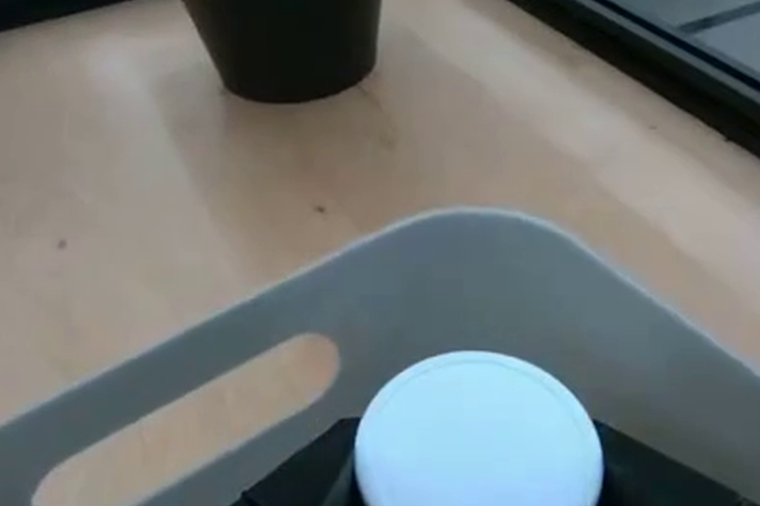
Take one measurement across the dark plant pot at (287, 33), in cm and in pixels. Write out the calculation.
True span ≈ 7.8 cm
Edges: (206, 43), (375, 43)
Span in the image = 375 - 206 = 169 px
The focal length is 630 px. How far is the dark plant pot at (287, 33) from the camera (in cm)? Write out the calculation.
Depth = focal length × true span / span in the image = 630 × 7.8 / 169 = 29.1 cm
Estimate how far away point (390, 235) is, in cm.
11.4
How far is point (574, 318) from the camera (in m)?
0.117
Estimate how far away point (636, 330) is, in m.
0.108
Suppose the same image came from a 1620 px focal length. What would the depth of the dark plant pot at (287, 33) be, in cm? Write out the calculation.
Depth = focal length × true span / span in the image = 1620 × 7.8 / 169 = 74.8 cm
